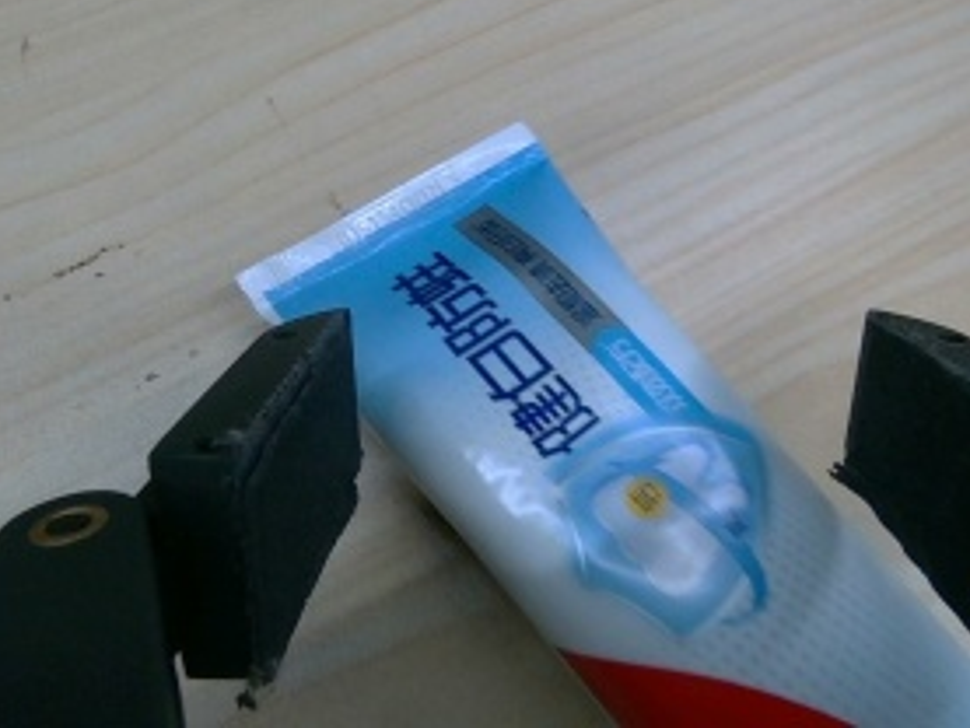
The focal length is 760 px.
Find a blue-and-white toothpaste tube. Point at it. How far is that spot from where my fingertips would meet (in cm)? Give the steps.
Where the fingertips would meet: pixel (604, 358), depth ≈ 11.4 cm
Blue-and-white toothpaste tube: pixel (726, 614), depth ≈ 9.4 cm
Ahead = object depth − fingertip depth = 9.4 − 11.4 = -2.0 cm
Right of the fingertips ≈ 1.4 cm
Down from the fingertips ≈ 3.1 cm
Distance = √(ahead² + right² + down²) = √((-2.0)² + 1.4² + 3.1²) = 3.9 cm
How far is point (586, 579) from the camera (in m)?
0.098
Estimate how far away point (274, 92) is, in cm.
15.2
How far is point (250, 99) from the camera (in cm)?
15.1
